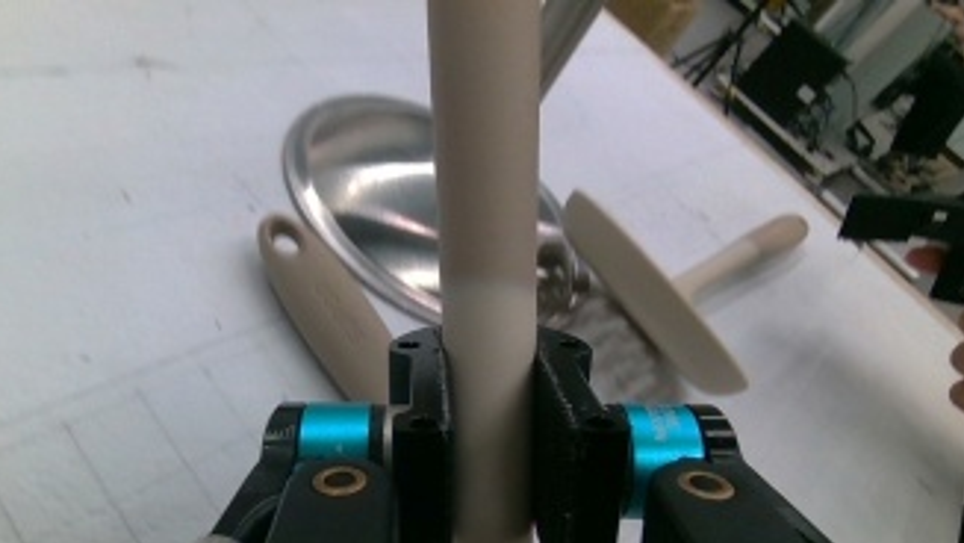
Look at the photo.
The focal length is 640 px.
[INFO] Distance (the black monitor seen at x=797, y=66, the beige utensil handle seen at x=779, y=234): 297.8 centimetres.
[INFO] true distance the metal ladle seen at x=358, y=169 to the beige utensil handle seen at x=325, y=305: 8.5 centimetres.
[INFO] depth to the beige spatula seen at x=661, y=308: 21.5 centimetres.
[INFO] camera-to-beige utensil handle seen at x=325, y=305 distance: 19.9 centimetres.
